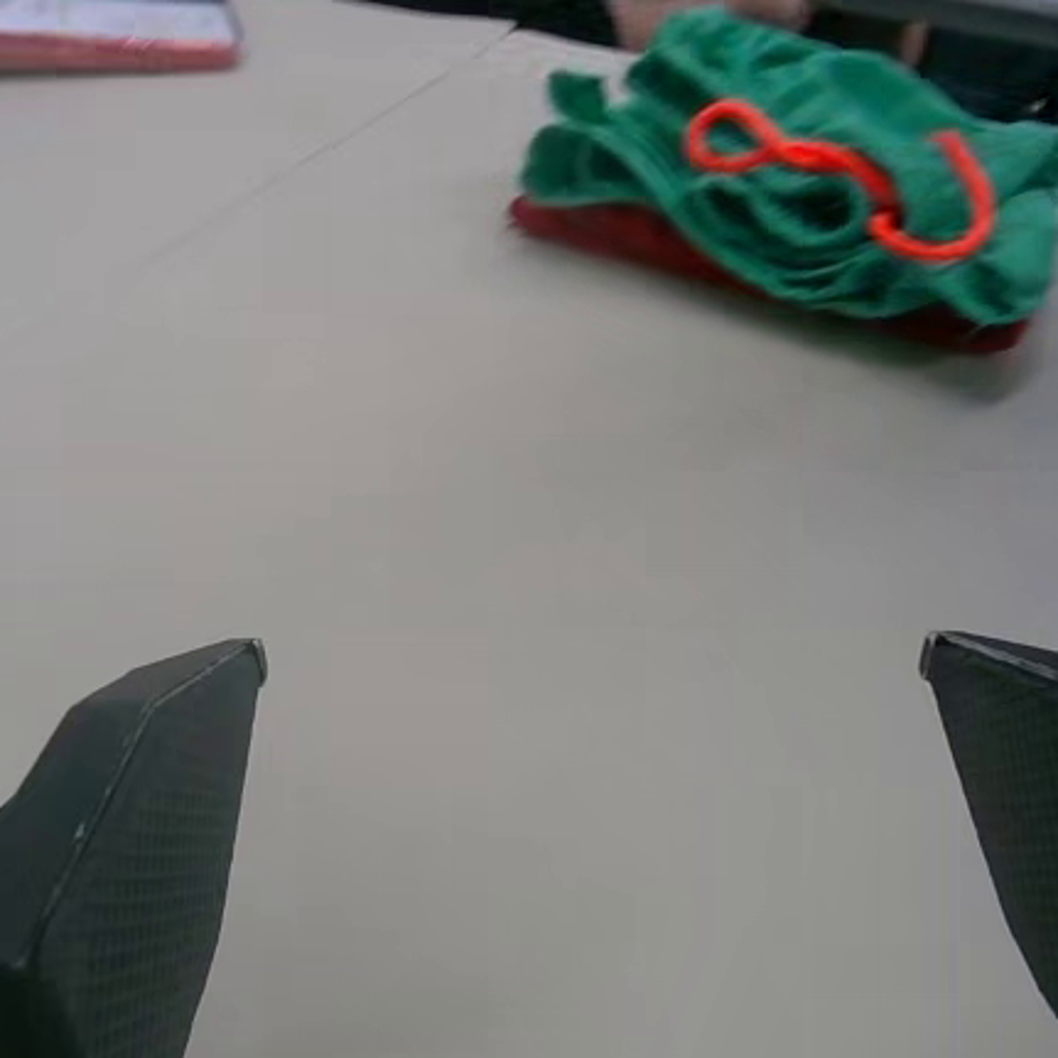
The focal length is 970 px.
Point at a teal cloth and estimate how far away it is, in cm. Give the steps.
Position in the image: (779, 227)
Edge pixels: (550, 99), (1056, 239)
Size in the image = √((1056 − 550)² + (239 − 99)²) = 525 px
True size ≈ 22.7 cm
Depth = focal length × true size / size in the image = 970 × 22.7 / 525 = 41.9 cm
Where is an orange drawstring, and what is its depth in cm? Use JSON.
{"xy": [774, 148], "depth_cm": 40.1}
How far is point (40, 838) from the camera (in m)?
0.061
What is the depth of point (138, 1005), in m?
0.066
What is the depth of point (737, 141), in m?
0.415
